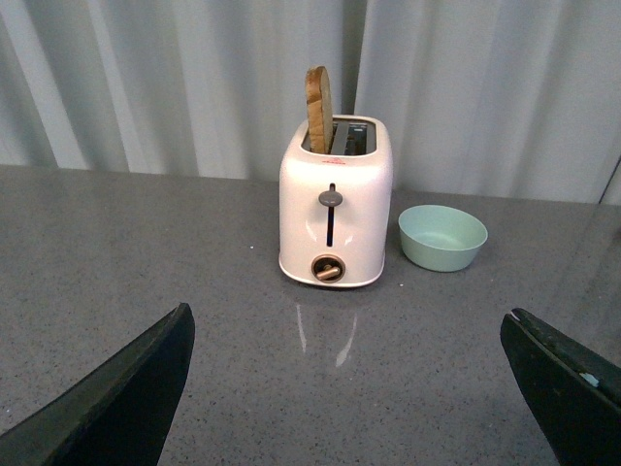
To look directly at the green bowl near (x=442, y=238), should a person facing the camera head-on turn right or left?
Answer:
left
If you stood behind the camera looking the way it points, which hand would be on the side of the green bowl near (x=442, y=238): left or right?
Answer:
right
